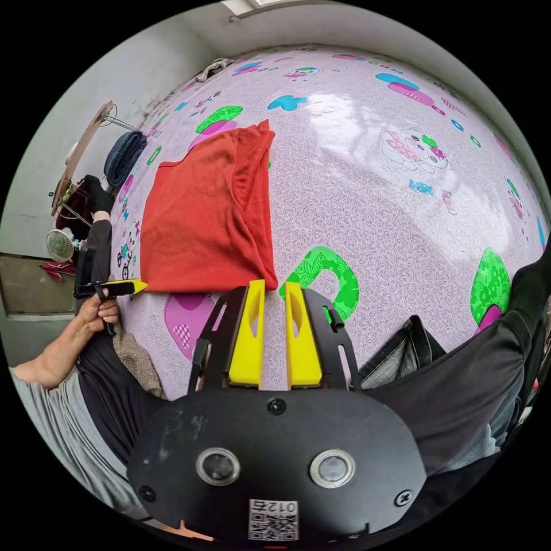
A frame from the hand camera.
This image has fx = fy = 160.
Are the camera and the spot seen at <201, 224> less than 10 centimeters apart?

nope

How far from the spot seen at <201, 224> is the pink cartoon-print mat seen at <373, 218>, in centimetres? Roughly is fine.

28 centimeters

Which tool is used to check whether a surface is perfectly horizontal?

A spirit level

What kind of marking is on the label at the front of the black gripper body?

The label carries a black-and-white QR code with some characters printed above it.

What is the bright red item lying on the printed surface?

It is a piece of red fabric that looks like a folded garment.

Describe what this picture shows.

A fisheye view from a black gripper with yellow jaws shows a red garment lying on a pale surface printed with colourful cartoon designs, with a person's arm and dark clothing nearby.

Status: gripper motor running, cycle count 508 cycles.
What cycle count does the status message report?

The status message reports 508 cycles.

I'm trying to tell which is farther from the camera, the pink cartoon-print mat seen at <373, 218> or point <278, 178>.

point <278, 178>

